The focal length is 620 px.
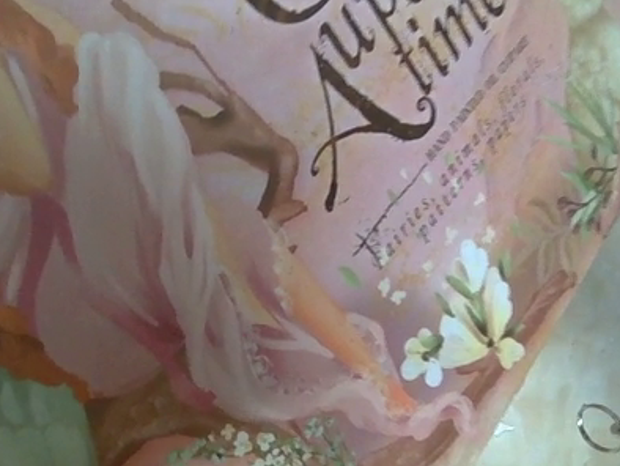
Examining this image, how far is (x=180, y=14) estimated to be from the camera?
4.06 inches

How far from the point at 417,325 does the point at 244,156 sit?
51 mm

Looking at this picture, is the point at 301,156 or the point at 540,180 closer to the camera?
the point at 301,156

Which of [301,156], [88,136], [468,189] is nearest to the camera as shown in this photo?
[88,136]

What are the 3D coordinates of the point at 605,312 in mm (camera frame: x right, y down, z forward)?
(157, 42, 317)

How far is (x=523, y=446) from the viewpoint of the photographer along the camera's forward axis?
0.902 ft

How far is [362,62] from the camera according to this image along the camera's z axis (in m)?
0.124

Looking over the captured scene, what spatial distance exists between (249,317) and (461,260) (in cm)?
5.4

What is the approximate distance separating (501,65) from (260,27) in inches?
2.54

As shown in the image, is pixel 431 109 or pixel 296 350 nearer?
pixel 296 350

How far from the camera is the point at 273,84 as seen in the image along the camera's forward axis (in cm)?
11.2

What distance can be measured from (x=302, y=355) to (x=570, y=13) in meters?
0.117

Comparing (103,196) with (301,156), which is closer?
(103,196)

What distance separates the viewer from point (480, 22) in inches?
5.64

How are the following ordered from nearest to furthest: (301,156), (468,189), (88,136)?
1. (88,136)
2. (301,156)
3. (468,189)

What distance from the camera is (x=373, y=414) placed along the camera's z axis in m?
0.121

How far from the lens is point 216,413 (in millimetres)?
102

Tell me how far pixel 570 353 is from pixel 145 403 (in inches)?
10.13

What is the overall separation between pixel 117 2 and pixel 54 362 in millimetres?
54

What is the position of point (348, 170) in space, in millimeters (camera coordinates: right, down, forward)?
(8, -12, 120)

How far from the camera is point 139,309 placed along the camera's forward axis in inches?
3.78

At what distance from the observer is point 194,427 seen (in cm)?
10.0

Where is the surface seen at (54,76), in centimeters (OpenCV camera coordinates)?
(-3.6, -2.2, 9.1)
